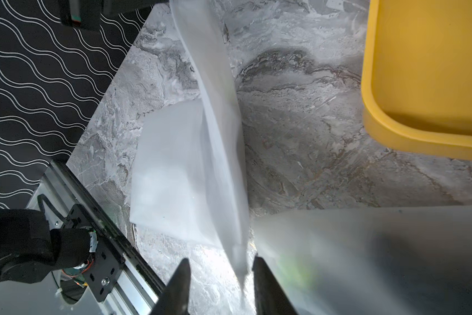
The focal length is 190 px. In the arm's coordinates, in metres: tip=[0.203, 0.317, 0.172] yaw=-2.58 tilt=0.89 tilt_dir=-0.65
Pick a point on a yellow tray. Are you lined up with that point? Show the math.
Yellow tray: pixel (429, 82)
Where the gripper would land if lowered straight down: (274, 250)
Offset right in the image ≈ 0.194 m
Offset up in the image ≈ 0.175 m
Image right, in the arm's axes = (cos(yaw), sin(yaw)) = (cos(-2.58), sin(-2.58)) = (-0.846, -0.533)
Image up, in the arm's axes = (-sin(yaw), cos(yaw)) = (0.533, -0.846)
Move = offset right × image right + offset up × image up = 0.194 × (-0.846, -0.533) + 0.175 × (0.533, -0.846) = (-0.071, -0.251) m
Goal = tip + move = (0.203, 0.317) + (-0.071, -0.251) = (0.132, 0.066) m
Distance to move = √((-0.071)² + (-0.251)²) = 0.261 m
Lined up (within 0.02 m)? 0.261 ≥ 0.02, so no
